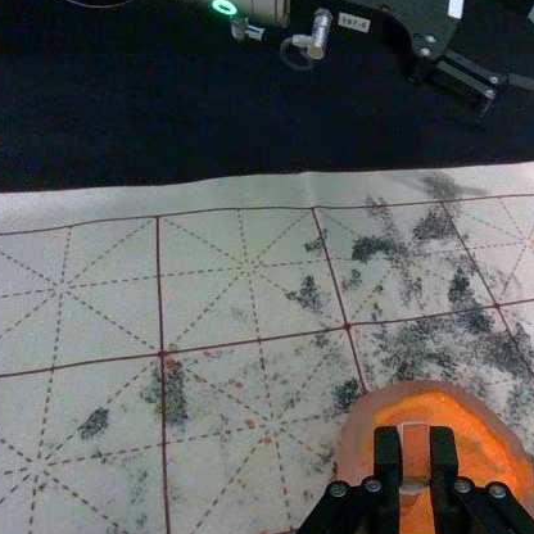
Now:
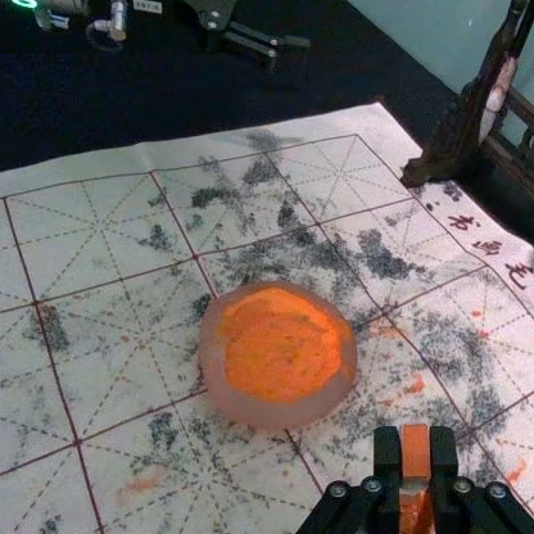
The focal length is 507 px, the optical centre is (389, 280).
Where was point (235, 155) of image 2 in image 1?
[408, 201]
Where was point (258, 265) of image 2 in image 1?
[420, 350]
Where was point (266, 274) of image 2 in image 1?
[427, 364]
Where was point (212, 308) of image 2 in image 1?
[361, 405]
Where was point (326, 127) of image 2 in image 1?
[515, 181]
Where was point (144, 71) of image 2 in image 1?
[323, 90]
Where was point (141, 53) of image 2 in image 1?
[324, 71]
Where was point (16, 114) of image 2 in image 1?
[189, 124]
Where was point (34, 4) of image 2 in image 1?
[232, 11]
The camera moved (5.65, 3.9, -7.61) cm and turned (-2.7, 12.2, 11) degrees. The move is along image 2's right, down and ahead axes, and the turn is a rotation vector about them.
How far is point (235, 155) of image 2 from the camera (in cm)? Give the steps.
In image 1: (408, 201)
Lens distortion: small
Without the rotation = (408, 201) rotated by (2.7, -12.2, -11) degrees = (281, 183)
Parallax in x = 281 − 235 = 46 px
Pixels from centre = 281 − 389 = -108 px
Depth = (focal length × move right − pixels from centre × move ahead) / parallax = (507 × 5.65 − (-108) × (-7.61)) / 46 = (2864.55 − 821.88) / 46 = 2042.67 / 46 = 44.4 cm
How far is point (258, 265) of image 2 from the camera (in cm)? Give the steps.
In image 1: (420, 350)
Lens distortion: small
Without the rotation = (420, 350) rotated by (2.7, -12.2, -11) degrees = (323, 329)
Parallax in x = 323 − 258 = 65 px
Pixels from centre = 323 − 389 = -66 px
Depth = (focal length × move right − pixels from centre × move ahead) / parallax = (507 × 5.65 − (-66) × (-7.61)) / 65 = (2864.55 − 502.26) / 65 = 2362.29 / 65 = 36.3 cm
